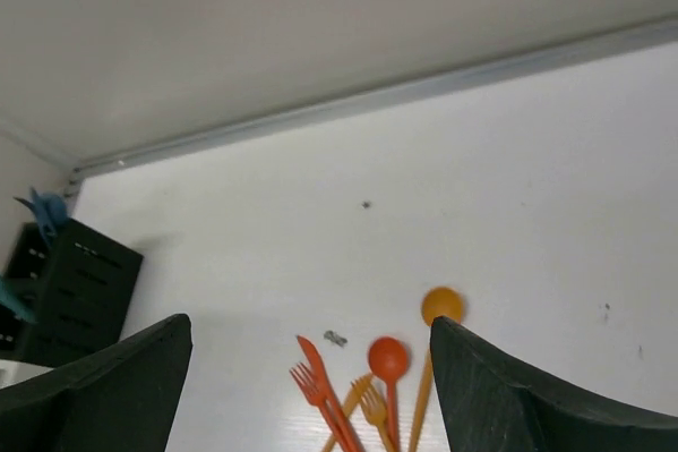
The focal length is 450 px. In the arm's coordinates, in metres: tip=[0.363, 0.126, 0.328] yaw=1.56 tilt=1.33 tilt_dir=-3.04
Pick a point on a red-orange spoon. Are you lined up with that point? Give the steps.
Red-orange spoon: at (387, 354)
Where the gripper would land if lowered vertically: (467, 421)
Offset right in the image: about -0.068 m
Offset up in the image: about 0.067 m
Image right, in the arm's axes = (cos(yaw), sin(yaw)) = (cos(1.56), sin(1.56)) = (0.011, 1.000)
Image up, in the arm's axes = (-sin(yaw), cos(yaw)) = (-1.000, 0.011)
Move = offset right * image right + offset up * image up = -0.068 * (0.011, 1.000) + 0.067 * (-1.000, 0.011) = (-0.068, -0.067) m
New position = tip + move = (0.363, 0.126) + (-0.068, -0.067) = (0.295, 0.059) m
Length of the move = sqrt((-0.068)^2 + (-0.067)^2) = 0.095 m
Lined up (within 0.02 m)? 0.095 >= 0.02, so no
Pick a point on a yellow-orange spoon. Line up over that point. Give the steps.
Yellow-orange spoon: at (443, 300)
Where the gripper would land if lowered vertically: (467, 421)
Offset right in the image: about -0.007 m
Offset up in the image: about 0.115 m
Image right, in the arm's axes = (cos(yaw), sin(yaw)) = (cos(1.56), sin(1.56)) = (0.011, 1.000)
Image up, in the arm's axes = (-sin(yaw), cos(yaw)) = (-1.000, 0.011)
Move = offset right * image right + offset up * image up = -0.007 * (0.011, 1.000) + 0.115 * (-1.000, 0.011) = (-0.115, -0.006) m
New position = tip + move = (0.363, 0.126) + (-0.115, -0.006) = (0.248, 0.120) m
Length of the move = sqrt((-0.115)^2 + (-0.006)^2) = 0.115 m
Lined up already (within 0.02 m)? 0.115 >= 0.02, so no
